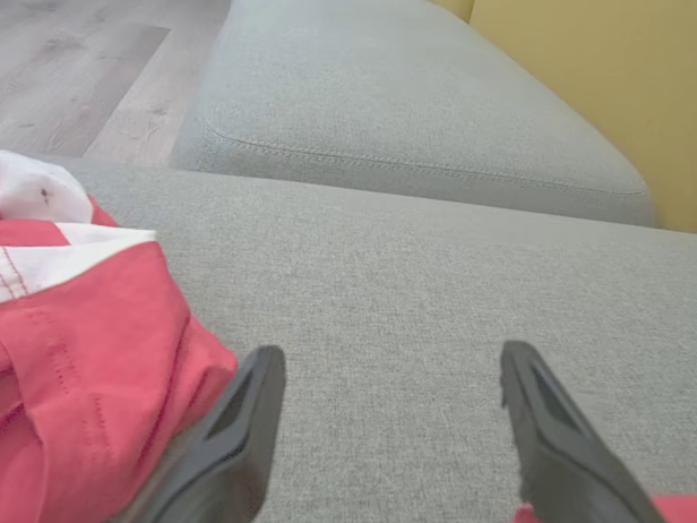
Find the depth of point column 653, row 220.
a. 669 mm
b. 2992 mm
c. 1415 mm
a. 669 mm
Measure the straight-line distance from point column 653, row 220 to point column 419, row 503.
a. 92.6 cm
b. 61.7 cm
b. 61.7 cm
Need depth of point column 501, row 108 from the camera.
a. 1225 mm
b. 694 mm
b. 694 mm
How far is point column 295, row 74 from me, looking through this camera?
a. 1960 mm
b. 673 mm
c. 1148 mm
b. 673 mm
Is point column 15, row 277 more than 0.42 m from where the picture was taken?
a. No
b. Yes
a. No
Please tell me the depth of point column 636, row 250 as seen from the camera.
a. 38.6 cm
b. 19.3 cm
a. 38.6 cm
